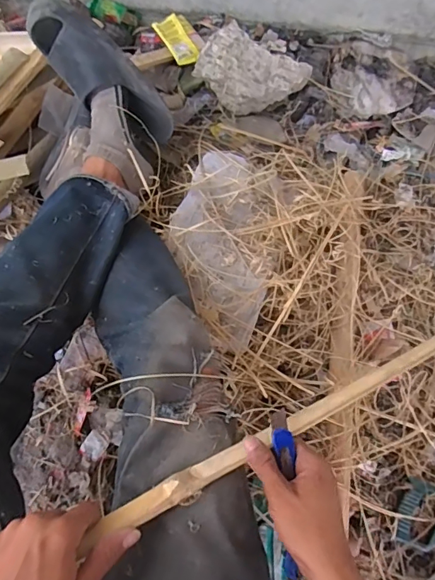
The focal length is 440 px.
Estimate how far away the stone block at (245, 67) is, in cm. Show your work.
Opposite edges: (210, 36), (300, 89)
Actual size ≈ 23.7 cm
Size in the image = √((300 − 210)² + (89 − 36)²) = 104 px
Depth = focal length × actual size / size in the image = 440 × 23.7 / 104 = 100.3 cm
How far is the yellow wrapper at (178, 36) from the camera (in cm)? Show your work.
Opposite edges: (166, 17), (194, 63)
Actual size ≈ 12.3 cm
Size in the image = √((194 − 166)² + (63 − 17)²) = 54 px
Depth = focal length × actual size / size in the image = 440 × 12.3 / 54 = 100.2 cm
